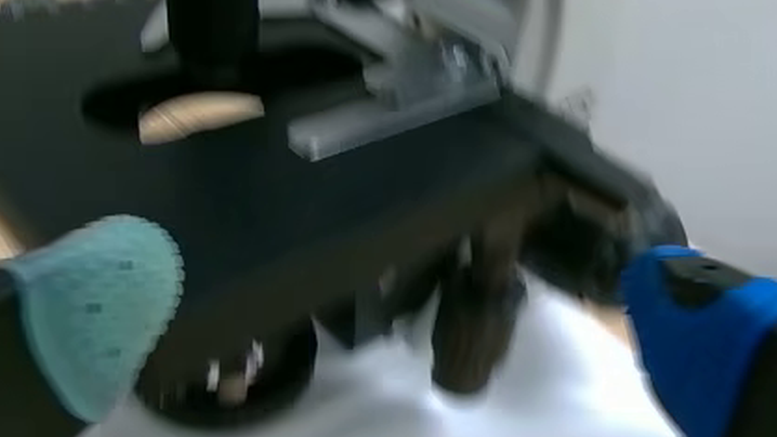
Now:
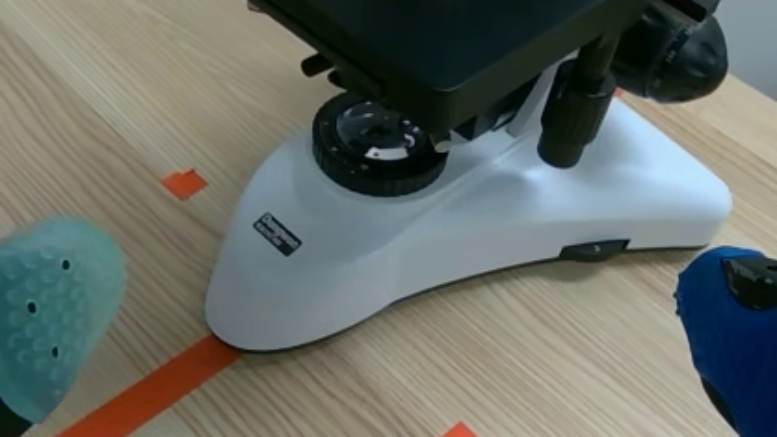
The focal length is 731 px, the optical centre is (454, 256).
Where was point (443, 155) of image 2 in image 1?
[308, 376]
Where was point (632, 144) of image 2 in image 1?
[577, 362]
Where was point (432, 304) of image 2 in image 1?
out of view
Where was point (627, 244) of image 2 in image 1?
out of view
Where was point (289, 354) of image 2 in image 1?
out of view
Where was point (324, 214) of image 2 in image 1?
out of view
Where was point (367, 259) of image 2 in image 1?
out of view
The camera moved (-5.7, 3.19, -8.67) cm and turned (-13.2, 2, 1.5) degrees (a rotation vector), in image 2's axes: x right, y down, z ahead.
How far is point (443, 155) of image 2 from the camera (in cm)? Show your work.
Match in image 1: (308, 376)
Lens distortion: small
Corrected for the turn = (308, 376) rotated by (13.2, -2, -1.5) degrees = (284, 211)
Shift in x = 284 − 443 = -159 px
Pixels from centre = 284 − 454 = -170 px
Depth = (focal length × move right − pixels from centre × move ahead) / shift = (731 × (-5.7) − (-170) × (-8.67)) / (-159) = (-4166.7 − 1473.9) / (-159) = -5640.6 / (-159) = 35.5 cm
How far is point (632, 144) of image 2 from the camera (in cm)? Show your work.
Match in image 1: (577, 362)
Lens distortion: small
Corrected for the turn = (577, 362) rotated by (13.2, -2, -1.5) degrees = (551, 190)
Shift in x = 551 − 632 = -81 px
Pixels from centre = 551 − 454 = 97 px
Depth = (focal length × move right − pixels from centre × move ahead) / shift = (731 × (-5.7) − 97 × (-8.67)) / (-81) = (-4166.7 − (-840.99)) / (-81) = -3325.71 / (-81) = 41.1 cm
